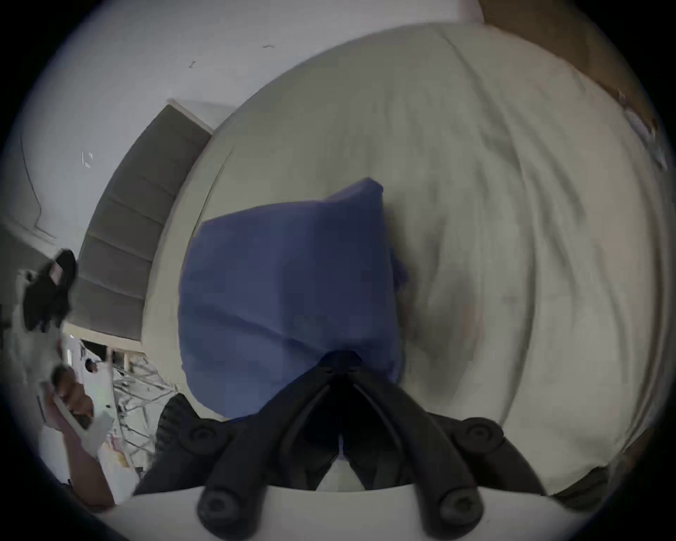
### Could you check which is nearer to the camera, the point at x=164, y=328 or the point at x=471, y=142?
Options: the point at x=164, y=328 | the point at x=471, y=142
the point at x=471, y=142

### Can you tell how far the point at x=379, y=130 is from the camera?
Options: 3.6 in | 5.7 in
5.7 in

### From the camera, how far is the point at x=298, y=116?
Options: 9.0 in | 6.1 in
9.0 in

### How much is the distance from the point at x=379, y=130 to the point at x=298, y=116?
Options: 11.4 in | 6.2 in | 3.4 in
6.2 in

### Please report the distance between the lens and the point at x=462, y=326.
Options: 3.4 in | 2.3 in
3.4 in

### So how far away from us is the point at x=401, y=308 in this picture?
Options: 4.1 in | 7.4 in | 13.2 in
4.1 in

